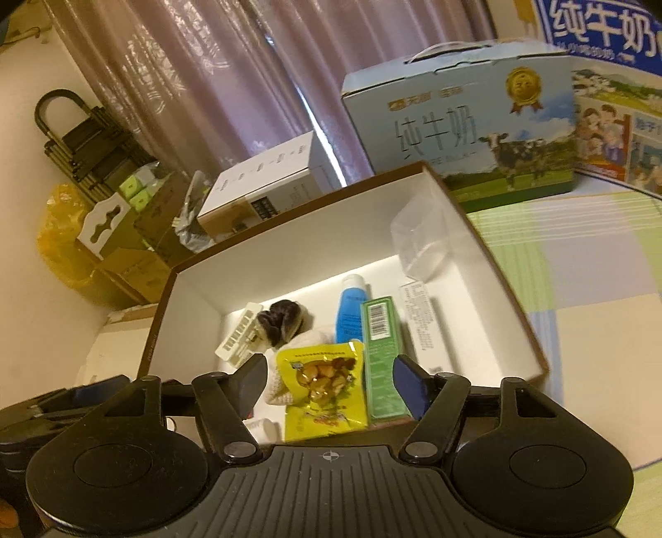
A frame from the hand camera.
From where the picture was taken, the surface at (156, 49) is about 0.941 metres away.
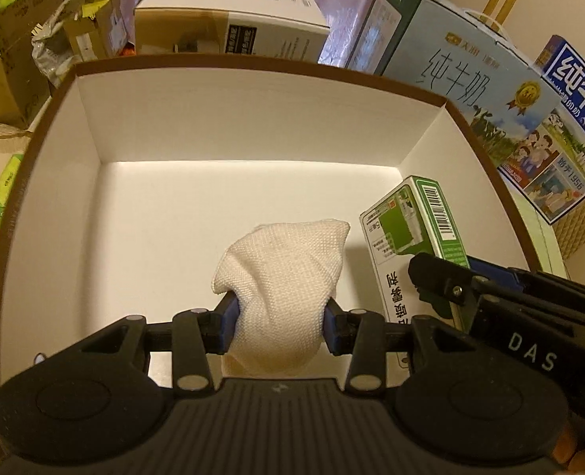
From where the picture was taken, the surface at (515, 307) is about 0.083 metres away.
